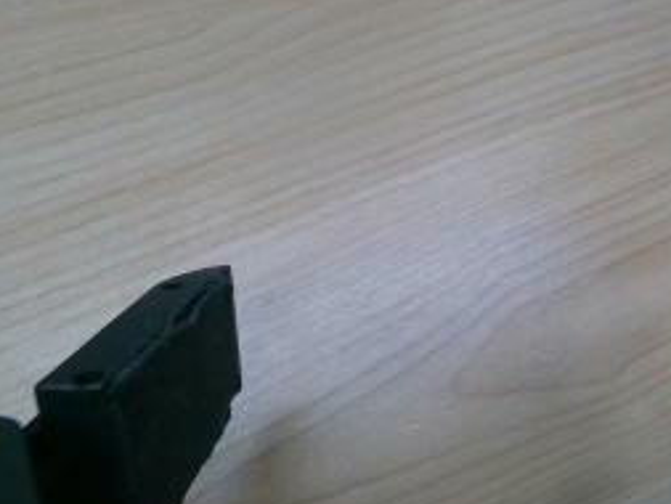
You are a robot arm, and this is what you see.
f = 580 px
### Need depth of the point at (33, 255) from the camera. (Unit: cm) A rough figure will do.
14 cm.

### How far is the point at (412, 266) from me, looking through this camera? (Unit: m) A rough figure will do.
0.13 m.

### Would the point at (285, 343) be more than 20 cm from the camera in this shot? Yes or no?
No.

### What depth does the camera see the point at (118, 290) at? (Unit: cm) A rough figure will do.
13 cm.

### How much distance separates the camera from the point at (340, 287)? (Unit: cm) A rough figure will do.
13 cm.

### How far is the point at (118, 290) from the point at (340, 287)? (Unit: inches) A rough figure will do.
2 in.

